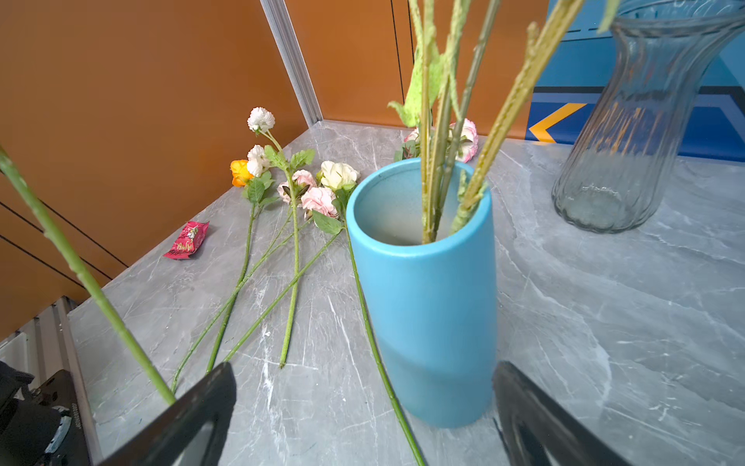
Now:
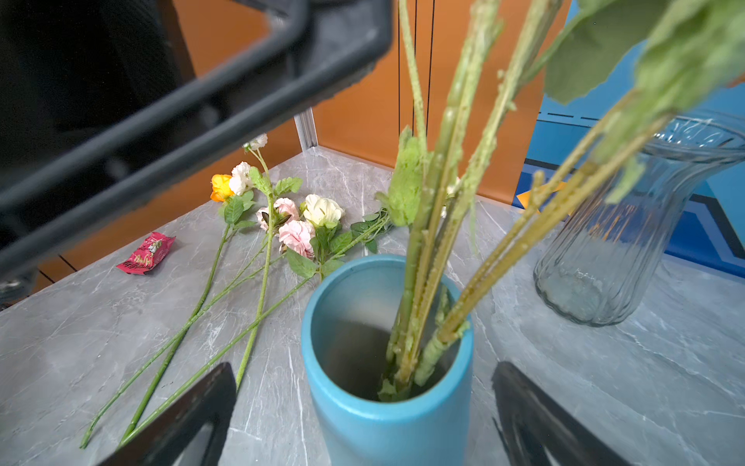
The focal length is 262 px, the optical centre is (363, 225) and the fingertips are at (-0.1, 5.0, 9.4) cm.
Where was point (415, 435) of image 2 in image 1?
[448, 272]
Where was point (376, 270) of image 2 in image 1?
[401, 176]
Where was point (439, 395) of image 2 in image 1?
[465, 233]
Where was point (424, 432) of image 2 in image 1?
[455, 266]
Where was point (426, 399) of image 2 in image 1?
[454, 237]
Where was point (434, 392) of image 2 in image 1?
[460, 232]
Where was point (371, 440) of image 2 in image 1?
[413, 279]
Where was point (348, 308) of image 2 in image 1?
[380, 217]
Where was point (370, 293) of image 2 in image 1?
[397, 201]
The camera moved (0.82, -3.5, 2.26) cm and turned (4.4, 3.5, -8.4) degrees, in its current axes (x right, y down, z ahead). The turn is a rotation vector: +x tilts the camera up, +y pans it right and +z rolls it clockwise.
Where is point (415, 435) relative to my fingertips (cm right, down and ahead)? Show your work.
In image 1: (448, 272)
Lens distortion: small
With the camera's turn undone = (448, 272) rotated by (-4.4, -3.5, 8.4) degrees = (423, 303)
Shift in y = 303 - 435 = -132 px
Pixels from centre = 303 - 225 = 78 px
Depth = (focal length × move down - pixels from centre × move ahead) / shift = (262 × (-3.5) - 78 × 2.26) / (-132) = (-917 - 176.28) / (-132) = -1093.28 / (-132) = 8.3 cm
Right of the camera ≈ 1.7 cm
Down from the camera ≈ 6.2 cm
From the fingertips = (right, down, depth) - fingertips = (1.7, 6.2, 8.3) - (-0.1, 5.0, 9.4) = (1.8, 1.2, -1.1) cm
Between the fingers? yes
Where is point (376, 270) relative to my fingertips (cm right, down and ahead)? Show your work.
In image 1: (401, 176)
Lens distortion: small, but non-square pixels can throw off triangulation
Depth by eye ≈ 13.7 cm
Right of the camera ≈ 0.7 cm
Down from the camera ≈ 2.2 cm
From the fingertips = (right, down, depth) - fingertips = (0.7, 2.2, 13.7) - (-0.1, 5.0, 9.4) = (0.8, -2.8, 4.3) cm
Between the fingers? no
